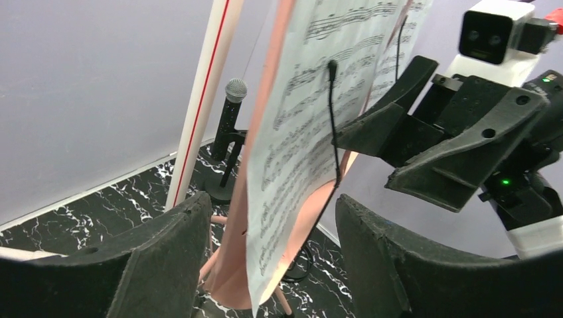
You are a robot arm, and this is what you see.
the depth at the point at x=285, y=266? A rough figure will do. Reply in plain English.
The camera's distance to the point at x=285, y=266 comes out to 10 in.

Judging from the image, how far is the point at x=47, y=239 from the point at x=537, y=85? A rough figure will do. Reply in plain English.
The 3D distance between the point at x=47, y=239 and the point at x=537, y=85 comes to 32 in.

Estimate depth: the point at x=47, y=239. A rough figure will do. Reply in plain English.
The point at x=47, y=239 has a depth from the camera of 23 in.

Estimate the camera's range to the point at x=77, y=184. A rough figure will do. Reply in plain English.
The image puts the point at x=77, y=184 at a depth of 27 in.

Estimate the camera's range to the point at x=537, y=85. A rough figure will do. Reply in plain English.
The point at x=537, y=85 is at a depth of 10 in.

